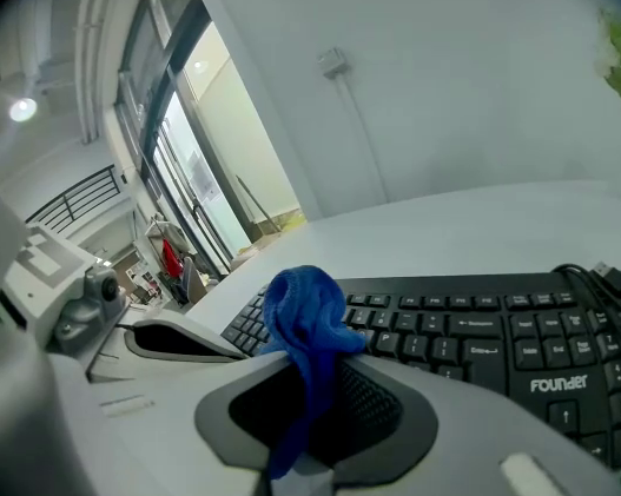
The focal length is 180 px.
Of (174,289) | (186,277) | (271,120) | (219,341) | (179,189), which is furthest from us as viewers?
(174,289)

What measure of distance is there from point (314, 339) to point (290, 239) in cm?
50.5

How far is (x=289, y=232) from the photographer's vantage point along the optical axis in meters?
0.684

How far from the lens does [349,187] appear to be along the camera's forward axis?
659mm

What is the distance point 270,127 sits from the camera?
2.179 feet

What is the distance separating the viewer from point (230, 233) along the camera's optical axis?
1.878 metres

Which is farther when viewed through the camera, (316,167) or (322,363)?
(316,167)

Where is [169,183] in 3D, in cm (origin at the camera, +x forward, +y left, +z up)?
(209.7, 197.5, 93.1)

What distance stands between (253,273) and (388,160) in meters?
0.544

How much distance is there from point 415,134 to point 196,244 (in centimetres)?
287.2

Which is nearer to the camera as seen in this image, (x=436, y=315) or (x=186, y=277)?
(x=436, y=315)

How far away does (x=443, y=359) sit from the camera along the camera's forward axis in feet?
0.247

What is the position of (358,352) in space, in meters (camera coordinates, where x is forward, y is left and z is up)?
(0.091, -0.028, -0.061)

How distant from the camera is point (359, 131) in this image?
0.532 m

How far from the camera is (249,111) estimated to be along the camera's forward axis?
3.359 feet

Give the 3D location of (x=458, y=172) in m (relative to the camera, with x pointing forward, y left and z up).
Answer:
(0.426, -0.449, 0.243)

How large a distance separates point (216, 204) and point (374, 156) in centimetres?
166.8

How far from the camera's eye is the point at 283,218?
4.658 ft

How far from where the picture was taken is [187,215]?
7.246ft

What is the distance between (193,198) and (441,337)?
2371 mm

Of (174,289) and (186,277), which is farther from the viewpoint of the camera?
(174,289)

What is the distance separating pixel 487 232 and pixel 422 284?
0.167m

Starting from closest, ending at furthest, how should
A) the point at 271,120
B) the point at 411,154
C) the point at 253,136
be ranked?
the point at 411,154
the point at 271,120
the point at 253,136
